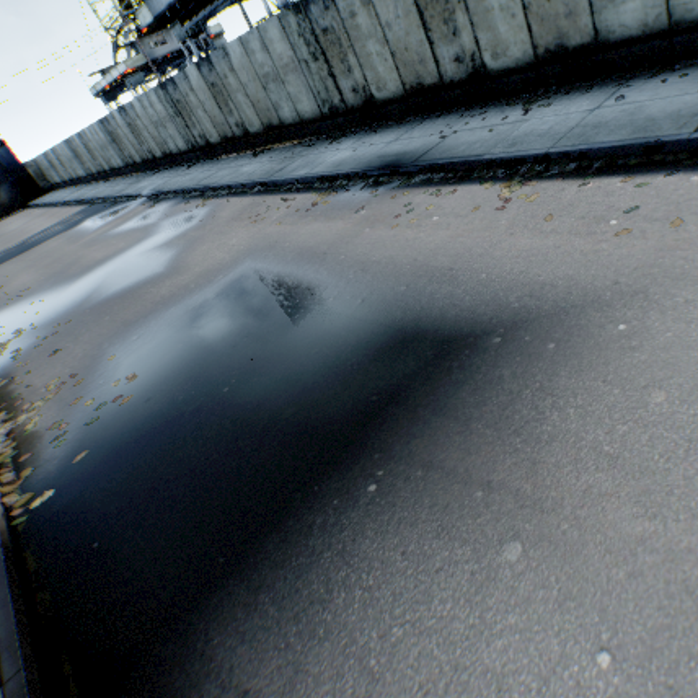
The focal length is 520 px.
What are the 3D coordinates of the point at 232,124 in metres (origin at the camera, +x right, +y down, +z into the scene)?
(-4.34, -8.50, 19.23)

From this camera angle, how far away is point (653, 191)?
5319 millimetres

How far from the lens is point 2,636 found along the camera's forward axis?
4.12 meters

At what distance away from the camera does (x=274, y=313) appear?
23.1 feet

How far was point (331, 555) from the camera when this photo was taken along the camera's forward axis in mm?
3594

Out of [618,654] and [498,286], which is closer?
[618,654]

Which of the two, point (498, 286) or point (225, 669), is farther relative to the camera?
point (498, 286)

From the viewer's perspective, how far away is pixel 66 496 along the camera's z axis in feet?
18.6

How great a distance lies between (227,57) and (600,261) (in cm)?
1603

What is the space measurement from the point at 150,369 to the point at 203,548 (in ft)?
12.3

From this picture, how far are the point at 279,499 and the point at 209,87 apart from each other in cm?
1857

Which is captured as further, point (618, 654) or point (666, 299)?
point (666, 299)

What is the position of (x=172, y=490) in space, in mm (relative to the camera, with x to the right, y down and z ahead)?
(-1560, 1228, 4951)

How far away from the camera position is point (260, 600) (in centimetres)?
358

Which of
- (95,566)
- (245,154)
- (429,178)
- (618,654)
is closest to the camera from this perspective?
(618,654)

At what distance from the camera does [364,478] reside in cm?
399

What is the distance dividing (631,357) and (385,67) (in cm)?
1084

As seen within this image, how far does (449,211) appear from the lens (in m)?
7.29

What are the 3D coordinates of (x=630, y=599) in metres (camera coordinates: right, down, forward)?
(1.37, 1.20, 2.57)

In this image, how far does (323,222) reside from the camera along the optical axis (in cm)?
932

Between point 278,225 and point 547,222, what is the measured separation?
235 inches

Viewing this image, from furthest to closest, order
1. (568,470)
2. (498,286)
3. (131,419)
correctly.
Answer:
1. (131,419)
2. (498,286)
3. (568,470)

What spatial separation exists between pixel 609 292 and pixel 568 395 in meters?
1.26
